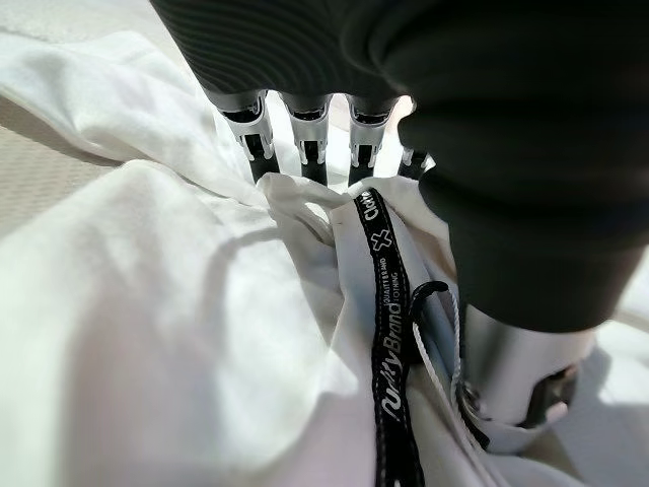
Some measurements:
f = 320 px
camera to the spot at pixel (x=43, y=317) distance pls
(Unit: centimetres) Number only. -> 8.5
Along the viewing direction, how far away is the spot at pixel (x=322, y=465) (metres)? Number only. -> 0.069
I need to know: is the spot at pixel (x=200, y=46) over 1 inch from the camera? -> Yes.
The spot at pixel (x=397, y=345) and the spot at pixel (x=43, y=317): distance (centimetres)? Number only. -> 9.7
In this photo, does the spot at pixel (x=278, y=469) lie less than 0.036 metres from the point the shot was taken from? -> No.
